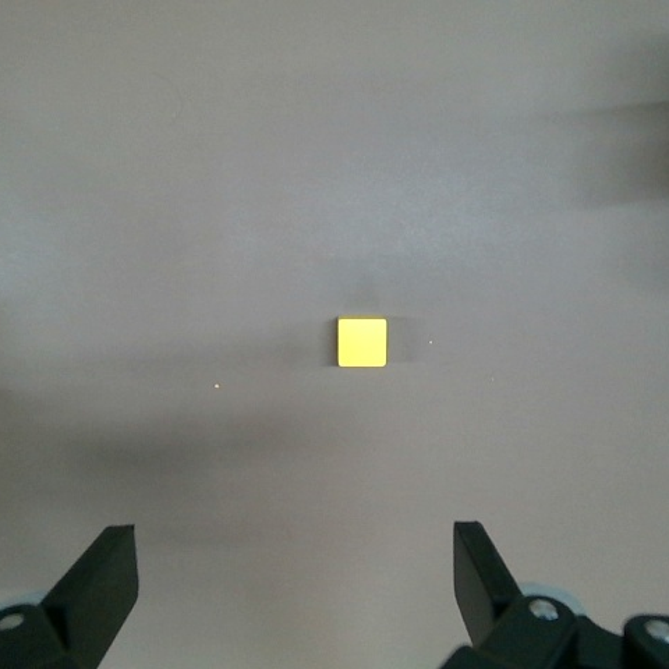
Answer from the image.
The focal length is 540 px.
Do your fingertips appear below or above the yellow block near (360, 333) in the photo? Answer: below
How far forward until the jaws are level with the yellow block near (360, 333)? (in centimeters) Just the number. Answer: 41.1
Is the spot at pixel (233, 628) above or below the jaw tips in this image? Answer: below
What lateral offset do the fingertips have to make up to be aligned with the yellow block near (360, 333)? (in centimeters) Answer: right 4.6
